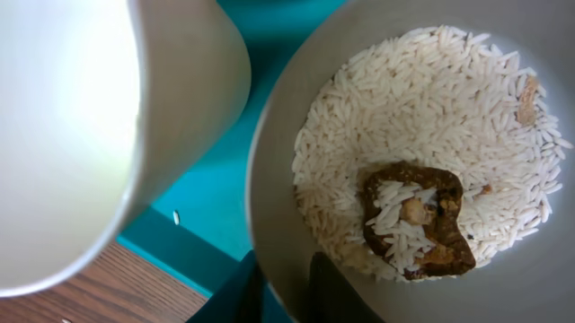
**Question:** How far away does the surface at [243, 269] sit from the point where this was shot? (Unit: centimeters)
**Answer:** Roughly 8 cm.

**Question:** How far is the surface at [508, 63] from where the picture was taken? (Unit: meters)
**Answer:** Estimated at 0.10 m.

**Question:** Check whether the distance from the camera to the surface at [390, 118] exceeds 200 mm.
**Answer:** nope

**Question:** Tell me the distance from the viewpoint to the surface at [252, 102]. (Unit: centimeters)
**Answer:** That's 12 cm.

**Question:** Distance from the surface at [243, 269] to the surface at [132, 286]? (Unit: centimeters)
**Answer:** Around 12 cm, point to point.

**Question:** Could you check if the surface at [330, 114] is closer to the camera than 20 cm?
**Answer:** yep

